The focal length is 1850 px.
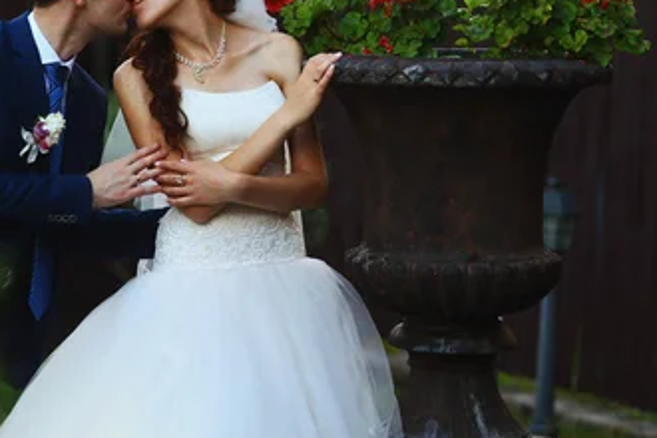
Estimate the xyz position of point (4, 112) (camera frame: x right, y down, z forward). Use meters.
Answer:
(-0.83, -0.27, 4.72)

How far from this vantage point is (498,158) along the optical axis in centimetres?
413

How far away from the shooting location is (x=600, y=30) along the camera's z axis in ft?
13.6

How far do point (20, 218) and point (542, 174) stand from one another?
1.30 m

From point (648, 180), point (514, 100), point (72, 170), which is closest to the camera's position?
point (514, 100)

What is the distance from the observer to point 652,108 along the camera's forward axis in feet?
30.3

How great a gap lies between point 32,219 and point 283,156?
0.65 metres

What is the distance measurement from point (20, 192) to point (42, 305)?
41 cm

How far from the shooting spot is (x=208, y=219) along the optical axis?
4.44m

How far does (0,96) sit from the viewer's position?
4705mm

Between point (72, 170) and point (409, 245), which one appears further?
point (72, 170)

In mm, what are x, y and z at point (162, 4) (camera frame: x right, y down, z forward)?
(-400, -515, 4458)

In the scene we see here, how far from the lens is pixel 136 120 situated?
448 cm

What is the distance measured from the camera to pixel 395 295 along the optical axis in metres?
4.17

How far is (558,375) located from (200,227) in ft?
18.5

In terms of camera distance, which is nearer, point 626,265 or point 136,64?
point 136,64

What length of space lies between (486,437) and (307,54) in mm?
1016

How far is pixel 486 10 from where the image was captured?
4184 mm

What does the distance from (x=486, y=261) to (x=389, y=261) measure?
0.22 m

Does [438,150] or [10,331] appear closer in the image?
[438,150]

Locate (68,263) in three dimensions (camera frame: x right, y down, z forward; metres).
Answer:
(-1.38, 0.24, 9.80)

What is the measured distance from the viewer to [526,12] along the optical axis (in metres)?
4.11

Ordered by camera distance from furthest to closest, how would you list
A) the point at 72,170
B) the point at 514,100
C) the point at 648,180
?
1. the point at 648,180
2. the point at 72,170
3. the point at 514,100
